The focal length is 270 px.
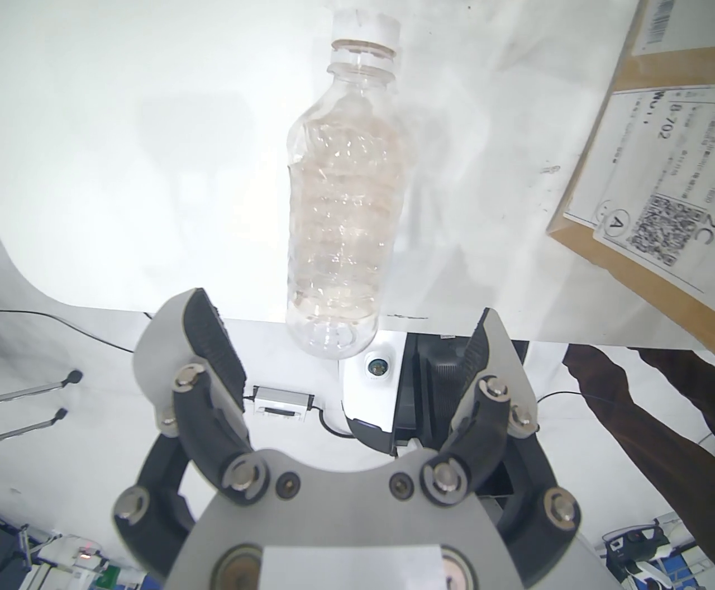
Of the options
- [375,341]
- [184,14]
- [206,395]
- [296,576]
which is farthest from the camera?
[375,341]

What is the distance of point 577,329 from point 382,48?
0.285m

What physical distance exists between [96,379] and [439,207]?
165.0 cm

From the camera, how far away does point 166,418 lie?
80mm

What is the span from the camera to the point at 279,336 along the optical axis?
3.526 ft

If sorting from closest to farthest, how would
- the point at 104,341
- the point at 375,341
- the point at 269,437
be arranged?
the point at 375,341
the point at 104,341
the point at 269,437

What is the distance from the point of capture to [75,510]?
2047mm

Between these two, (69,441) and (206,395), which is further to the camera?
(69,441)

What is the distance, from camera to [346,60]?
4.34 inches

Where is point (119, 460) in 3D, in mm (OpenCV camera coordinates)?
(-1435, 1026, 1564)

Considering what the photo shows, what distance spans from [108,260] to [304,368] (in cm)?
100.3

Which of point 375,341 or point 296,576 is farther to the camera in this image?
point 375,341

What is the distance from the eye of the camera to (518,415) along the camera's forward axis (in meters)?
0.079

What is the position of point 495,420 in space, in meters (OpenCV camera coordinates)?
(0.042, 0.035, 0.074)

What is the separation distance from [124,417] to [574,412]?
2379 millimetres

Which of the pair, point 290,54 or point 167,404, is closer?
point 167,404

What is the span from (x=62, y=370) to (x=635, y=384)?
107.67 inches

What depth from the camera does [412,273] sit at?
21.7 centimetres

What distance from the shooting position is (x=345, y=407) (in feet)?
2.529

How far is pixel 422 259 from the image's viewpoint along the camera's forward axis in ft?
0.689

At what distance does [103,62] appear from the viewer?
5.46 inches

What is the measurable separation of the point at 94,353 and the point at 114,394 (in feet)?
0.901

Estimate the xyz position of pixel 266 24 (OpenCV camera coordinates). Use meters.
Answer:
(-0.044, -0.146, 0.132)
